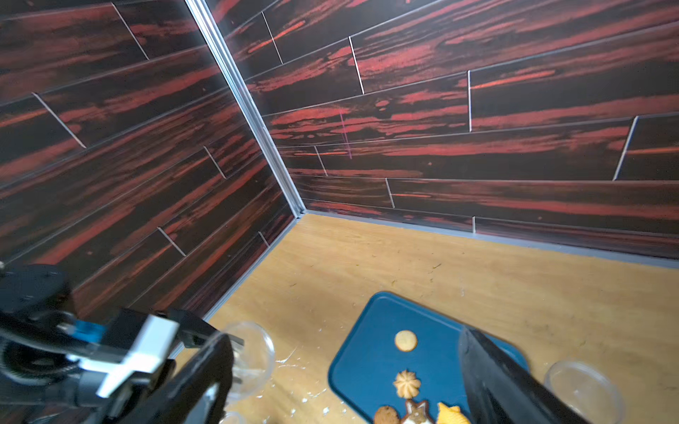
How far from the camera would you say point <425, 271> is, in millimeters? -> 592 millimeters
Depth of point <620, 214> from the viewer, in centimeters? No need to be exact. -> 44 centimeters
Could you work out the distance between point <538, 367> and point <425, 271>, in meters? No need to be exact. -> 0.25 meters
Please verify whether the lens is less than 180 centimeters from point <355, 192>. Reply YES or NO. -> YES
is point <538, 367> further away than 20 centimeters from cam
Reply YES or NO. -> YES
